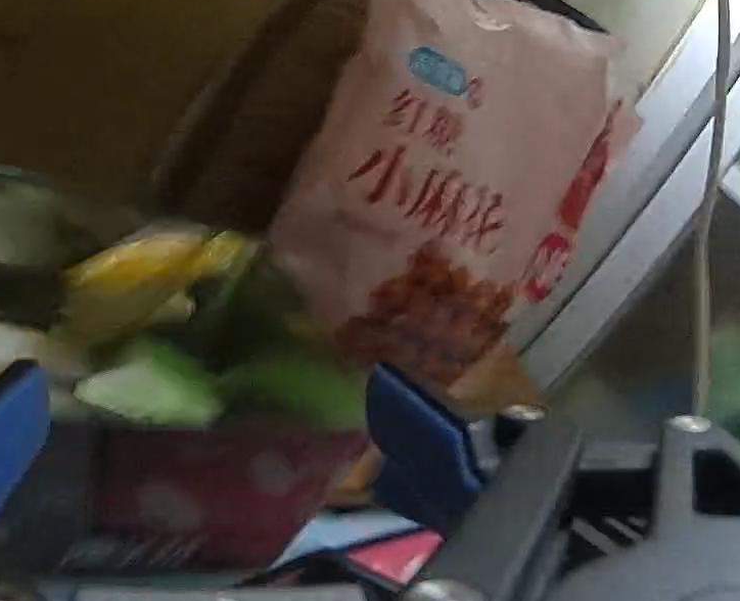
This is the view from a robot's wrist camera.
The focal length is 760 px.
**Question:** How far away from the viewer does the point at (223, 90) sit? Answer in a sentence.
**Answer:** It's about 0.366 m away.

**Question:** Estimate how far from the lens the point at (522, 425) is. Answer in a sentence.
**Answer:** I'd say 0.108 m.

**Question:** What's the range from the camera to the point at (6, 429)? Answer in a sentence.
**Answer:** The camera is 0.107 m from the point at (6, 429).

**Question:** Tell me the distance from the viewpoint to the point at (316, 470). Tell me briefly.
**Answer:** Around 0.262 m.

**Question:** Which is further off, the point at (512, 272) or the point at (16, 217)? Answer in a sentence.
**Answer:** It's the point at (512, 272).

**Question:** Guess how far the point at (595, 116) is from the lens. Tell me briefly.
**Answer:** Maybe 0.410 m.

